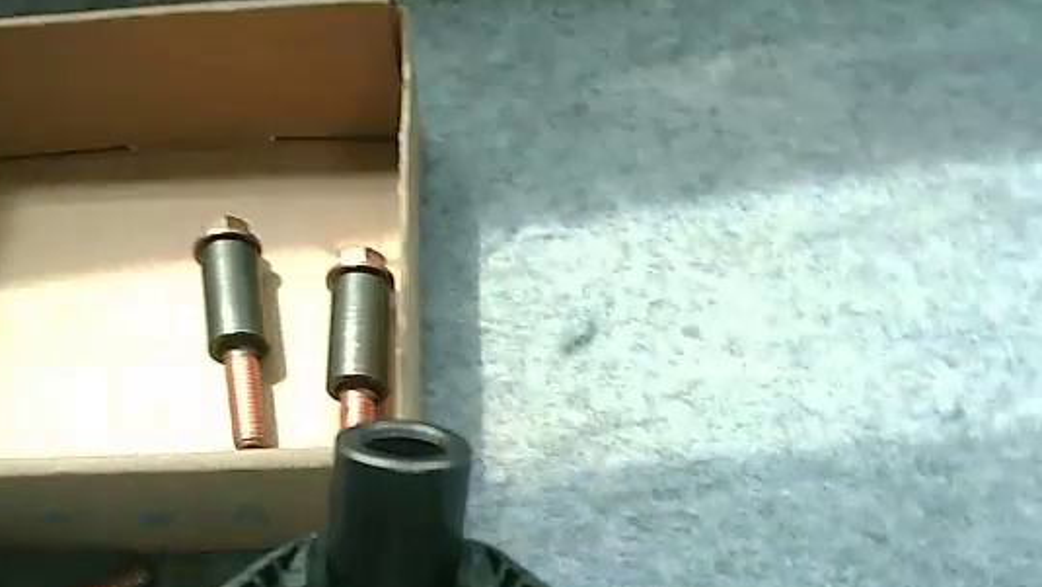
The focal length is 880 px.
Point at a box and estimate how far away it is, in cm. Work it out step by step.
Location: (10, 387)
Edges: (108, 12), (108, 547)
Apparent span = 547 - 12 = 535 px
True span ≈ 15.9 cm
Depth = focal length * true span / apparent span = 880 * 15.9 / 535 = 26.2 cm
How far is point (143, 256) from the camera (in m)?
0.286
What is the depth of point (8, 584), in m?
0.236
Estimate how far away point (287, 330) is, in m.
0.267
